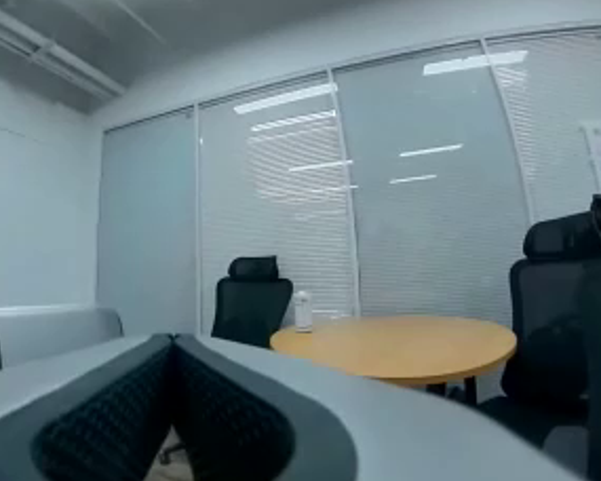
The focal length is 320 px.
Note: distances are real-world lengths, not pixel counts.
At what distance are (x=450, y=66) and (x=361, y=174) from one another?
3.047ft

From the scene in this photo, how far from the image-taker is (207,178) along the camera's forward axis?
228.2 cm

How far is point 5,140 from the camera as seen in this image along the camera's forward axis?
1.66 m

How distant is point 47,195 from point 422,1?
10.962ft

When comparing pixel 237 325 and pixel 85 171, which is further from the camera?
pixel 85 171

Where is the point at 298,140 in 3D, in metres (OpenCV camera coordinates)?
(0.007, -0.676, 2.156)

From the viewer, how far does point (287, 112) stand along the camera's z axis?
218.2 cm

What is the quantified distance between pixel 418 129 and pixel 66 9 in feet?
10.58

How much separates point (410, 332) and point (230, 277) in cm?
113.0

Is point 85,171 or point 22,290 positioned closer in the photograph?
point 22,290

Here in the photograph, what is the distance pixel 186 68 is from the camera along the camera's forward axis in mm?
2377

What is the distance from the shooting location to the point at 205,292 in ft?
7.32

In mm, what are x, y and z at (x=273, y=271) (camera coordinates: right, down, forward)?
(-163, 189, 2002)

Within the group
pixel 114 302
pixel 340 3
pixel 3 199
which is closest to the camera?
pixel 3 199

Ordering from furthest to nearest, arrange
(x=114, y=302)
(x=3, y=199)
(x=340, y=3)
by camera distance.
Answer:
(x=114, y=302)
(x=340, y=3)
(x=3, y=199)

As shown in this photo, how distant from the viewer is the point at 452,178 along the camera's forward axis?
1.94 metres

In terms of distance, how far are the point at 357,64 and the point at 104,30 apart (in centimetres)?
234.4

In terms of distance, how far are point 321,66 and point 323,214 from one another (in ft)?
3.41

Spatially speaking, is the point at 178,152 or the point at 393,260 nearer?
the point at 393,260

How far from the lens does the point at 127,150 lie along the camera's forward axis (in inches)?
96.88

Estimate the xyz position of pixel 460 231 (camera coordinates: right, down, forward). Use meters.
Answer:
(0.934, -0.034, 1.923)

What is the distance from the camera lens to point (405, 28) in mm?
2022

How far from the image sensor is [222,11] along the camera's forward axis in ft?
7.62
